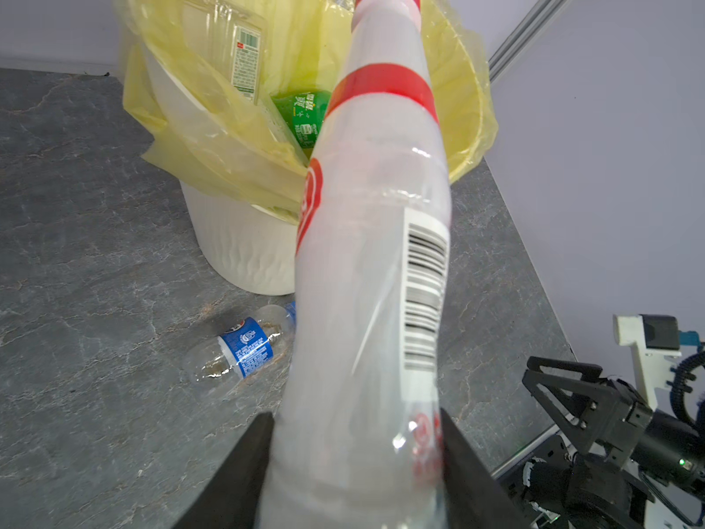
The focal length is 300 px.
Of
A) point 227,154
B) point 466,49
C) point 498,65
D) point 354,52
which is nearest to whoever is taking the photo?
point 354,52

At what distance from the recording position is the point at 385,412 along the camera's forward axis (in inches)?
2.61

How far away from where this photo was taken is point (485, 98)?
0.254m

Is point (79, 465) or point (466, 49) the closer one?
point (466, 49)

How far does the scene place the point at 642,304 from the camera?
0.570 m

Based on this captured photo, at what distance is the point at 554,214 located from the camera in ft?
2.179

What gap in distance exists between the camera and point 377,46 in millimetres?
101

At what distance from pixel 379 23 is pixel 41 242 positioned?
44.9 cm

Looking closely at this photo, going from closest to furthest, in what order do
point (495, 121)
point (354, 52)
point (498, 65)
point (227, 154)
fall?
1. point (354, 52)
2. point (227, 154)
3. point (495, 121)
4. point (498, 65)

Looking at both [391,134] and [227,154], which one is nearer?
[391,134]

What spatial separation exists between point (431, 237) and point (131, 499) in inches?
16.28

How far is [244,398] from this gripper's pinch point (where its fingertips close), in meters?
0.331

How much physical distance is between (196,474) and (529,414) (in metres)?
0.549

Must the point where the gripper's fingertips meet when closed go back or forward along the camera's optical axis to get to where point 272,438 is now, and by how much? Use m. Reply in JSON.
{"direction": "back", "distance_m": 0.020}

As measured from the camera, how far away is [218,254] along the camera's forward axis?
13.07 inches

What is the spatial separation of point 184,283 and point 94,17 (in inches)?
14.68

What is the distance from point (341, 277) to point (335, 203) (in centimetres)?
1.9

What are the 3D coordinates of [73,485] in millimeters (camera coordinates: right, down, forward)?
(-280, 207, 292)

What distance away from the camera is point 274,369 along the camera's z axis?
0.402 m

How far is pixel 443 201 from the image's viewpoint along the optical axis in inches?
3.31

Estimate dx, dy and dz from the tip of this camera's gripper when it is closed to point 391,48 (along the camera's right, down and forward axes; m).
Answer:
(0.017, -0.118, 0.005)

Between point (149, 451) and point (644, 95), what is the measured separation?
2.901ft

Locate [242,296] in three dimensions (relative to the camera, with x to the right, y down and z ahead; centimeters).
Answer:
(-15.6, 4.2, 41.5)

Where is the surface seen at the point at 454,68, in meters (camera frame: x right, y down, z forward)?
(0.096, -0.172, 0.280)

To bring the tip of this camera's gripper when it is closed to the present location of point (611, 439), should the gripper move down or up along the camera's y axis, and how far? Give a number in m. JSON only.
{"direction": "down", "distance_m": 0.109}

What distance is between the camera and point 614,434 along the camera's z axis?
297mm
